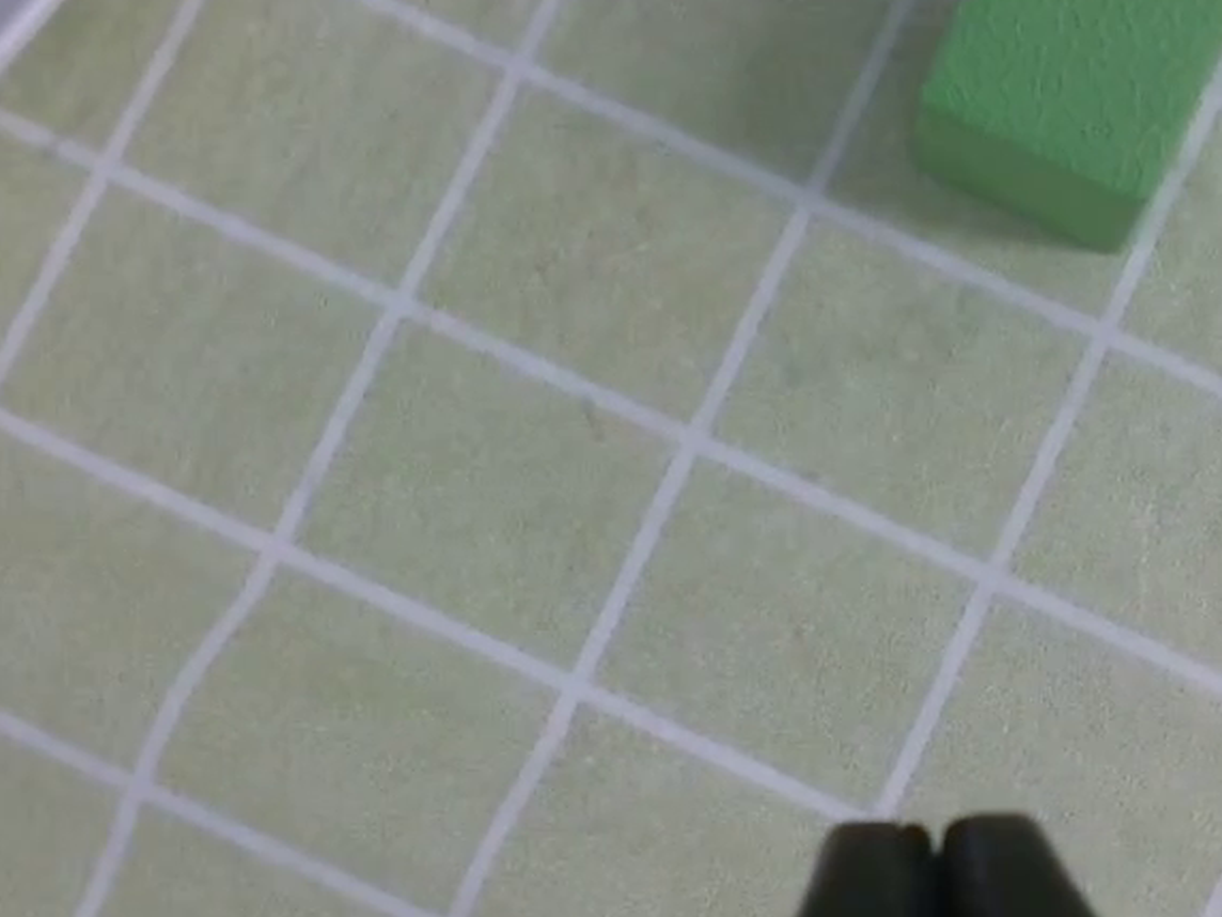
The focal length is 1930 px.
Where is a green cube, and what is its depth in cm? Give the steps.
Pixel: (1084, 54)
Edge pixels: (957, 8), (1190, 120)
Size in pixels = sqrt((1190 - 957)^2 + (120 - 8)^2) = 259 px
True size: about 3.5 cm
Depth = focal length * true size / size in pixels = 1930 * 3.5 / 259 = 26.1 cm
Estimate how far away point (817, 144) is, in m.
0.30
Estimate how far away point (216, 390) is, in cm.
29.5
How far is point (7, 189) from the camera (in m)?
0.30
